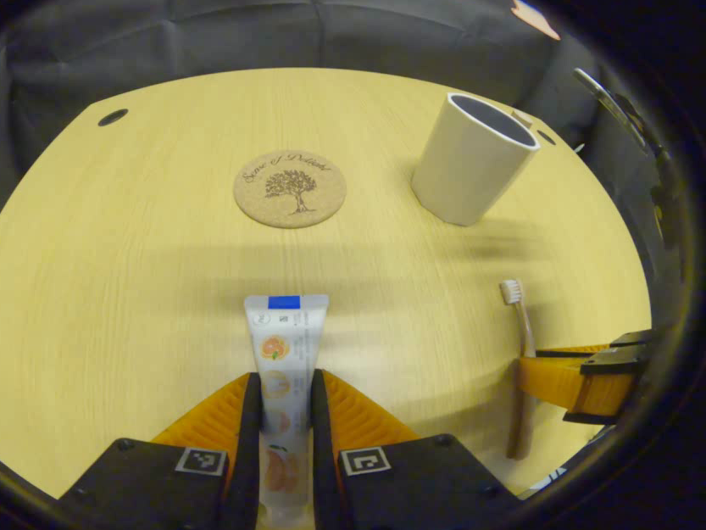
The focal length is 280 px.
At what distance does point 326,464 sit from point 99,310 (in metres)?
0.24

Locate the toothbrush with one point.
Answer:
(519, 428)

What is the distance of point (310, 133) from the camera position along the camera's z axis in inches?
12.52

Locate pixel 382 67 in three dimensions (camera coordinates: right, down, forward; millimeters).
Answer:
(112, -521, 480)

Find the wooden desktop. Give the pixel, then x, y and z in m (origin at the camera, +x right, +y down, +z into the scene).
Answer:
(124, 290), at (-0.203, 0.028, 0.179)

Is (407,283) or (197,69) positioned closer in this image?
(407,283)

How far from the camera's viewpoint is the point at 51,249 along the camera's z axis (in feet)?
0.55

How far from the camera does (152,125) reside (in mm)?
285

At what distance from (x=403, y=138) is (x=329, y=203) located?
19.0cm

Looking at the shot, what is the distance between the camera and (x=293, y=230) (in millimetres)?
244

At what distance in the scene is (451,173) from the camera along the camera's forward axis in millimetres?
238

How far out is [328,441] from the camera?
0.269 ft

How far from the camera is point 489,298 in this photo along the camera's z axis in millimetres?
255

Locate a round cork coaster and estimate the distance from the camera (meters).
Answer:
(290,188), 0.263 meters

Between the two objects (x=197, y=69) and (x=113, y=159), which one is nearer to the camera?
(x=113, y=159)

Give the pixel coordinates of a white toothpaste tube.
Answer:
[284,349]

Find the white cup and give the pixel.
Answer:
(474,159)

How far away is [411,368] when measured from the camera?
0.21 meters

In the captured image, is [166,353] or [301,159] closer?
[166,353]

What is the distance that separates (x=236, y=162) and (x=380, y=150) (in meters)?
0.18

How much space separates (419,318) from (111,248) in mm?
309

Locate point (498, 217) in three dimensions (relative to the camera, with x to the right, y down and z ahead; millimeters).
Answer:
(193, -66, 311)
